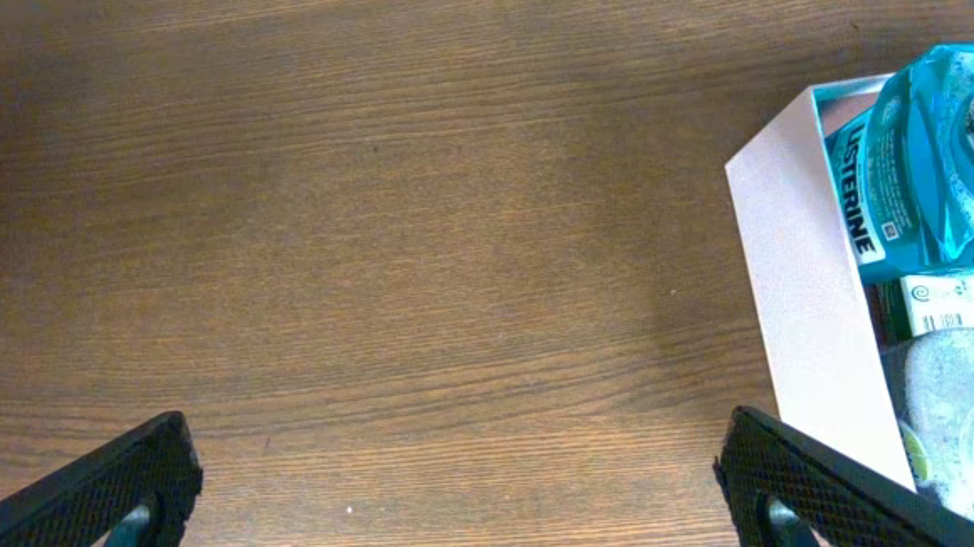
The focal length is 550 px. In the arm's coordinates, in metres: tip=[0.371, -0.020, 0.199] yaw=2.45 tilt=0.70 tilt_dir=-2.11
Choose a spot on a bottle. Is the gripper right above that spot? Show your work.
Bottle: pixel (916, 151)
Where the gripper would land: (509, 395)
Error right in the picture ≈ 0.142 m
Error up in the picture ≈ 0.084 m
Picture right, in the arm's axes = (cos(yaw), sin(yaw)) = (cos(2.45), sin(2.45)) = (-0.770, 0.638)
Picture up, in the arm's axes = (-sin(yaw), cos(yaw)) = (-0.638, -0.770)
Move = error right × picture right + error up × picture up = 0.142 × (-0.770, 0.638) + 0.084 × (-0.638, -0.770) = (-0.163, 0.026) m
New position = tip + move = (0.371, -0.020) + (-0.163, 0.026) = (0.208, 0.006) m
Distance to move = √((-0.163)² + 0.026²) = 0.165 m
Lined up (within 0.02 m)? 0.165 ≥ 0.02, so no
